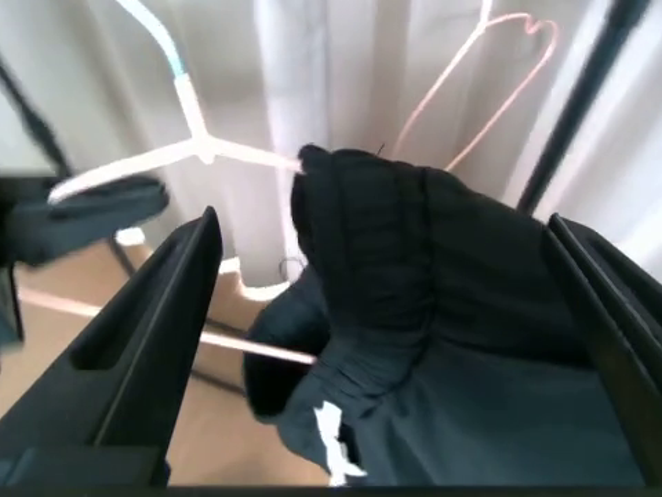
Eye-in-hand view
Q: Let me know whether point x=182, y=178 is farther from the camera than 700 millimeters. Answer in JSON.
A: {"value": true}
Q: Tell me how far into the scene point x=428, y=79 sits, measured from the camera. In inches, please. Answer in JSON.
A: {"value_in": 26.6}
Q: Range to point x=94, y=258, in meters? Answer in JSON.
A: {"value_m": 1.650}
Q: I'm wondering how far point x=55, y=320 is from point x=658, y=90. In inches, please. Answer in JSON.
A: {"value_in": 66.9}
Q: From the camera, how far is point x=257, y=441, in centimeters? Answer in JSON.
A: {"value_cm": 125.7}
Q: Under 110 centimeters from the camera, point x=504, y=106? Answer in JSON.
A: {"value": true}
